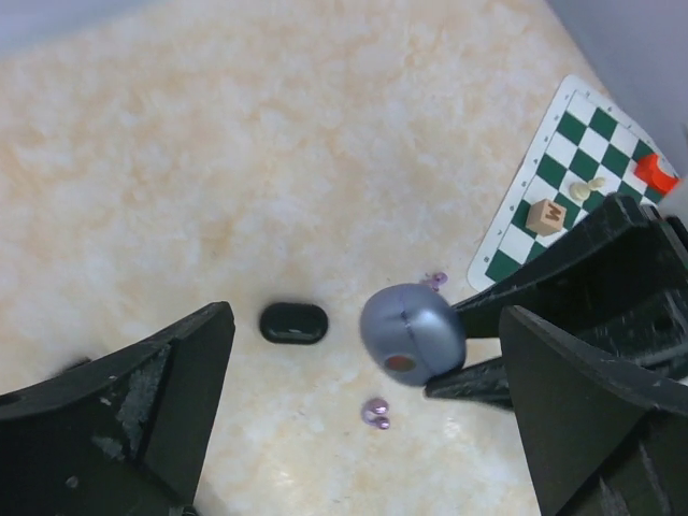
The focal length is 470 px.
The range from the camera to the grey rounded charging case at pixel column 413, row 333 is 21.1 cm.
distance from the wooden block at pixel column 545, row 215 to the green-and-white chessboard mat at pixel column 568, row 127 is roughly 15.2 cm
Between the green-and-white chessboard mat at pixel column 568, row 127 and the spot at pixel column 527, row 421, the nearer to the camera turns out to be the spot at pixel column 527, row 421.
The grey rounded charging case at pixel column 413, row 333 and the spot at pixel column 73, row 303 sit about 34.6 cm from each other.
